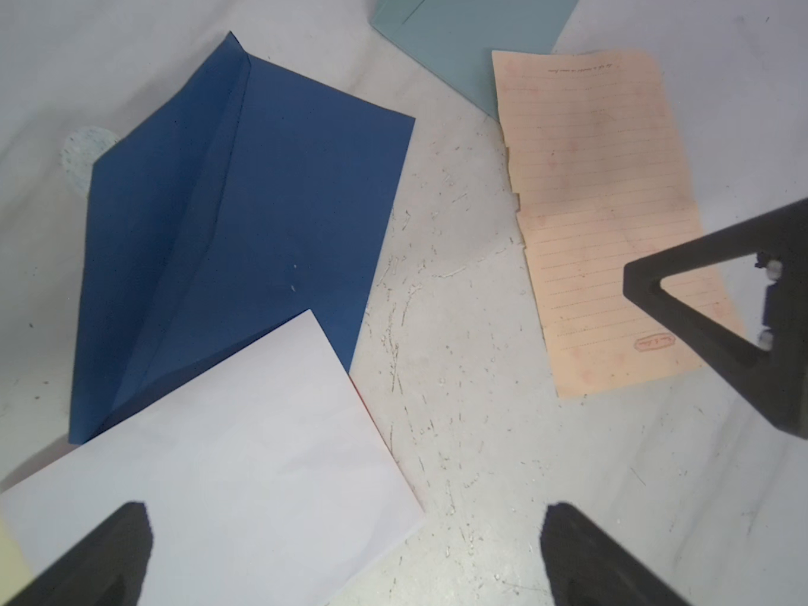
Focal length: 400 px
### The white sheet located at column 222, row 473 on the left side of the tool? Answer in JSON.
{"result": true}

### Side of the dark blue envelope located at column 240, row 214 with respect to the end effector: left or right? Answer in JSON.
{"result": "left"}

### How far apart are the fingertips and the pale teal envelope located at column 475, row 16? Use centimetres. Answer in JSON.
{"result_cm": 30.6}

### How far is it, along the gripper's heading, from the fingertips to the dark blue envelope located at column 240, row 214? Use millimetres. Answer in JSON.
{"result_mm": 160}

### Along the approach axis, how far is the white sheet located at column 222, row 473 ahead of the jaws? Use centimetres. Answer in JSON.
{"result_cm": 8.4}

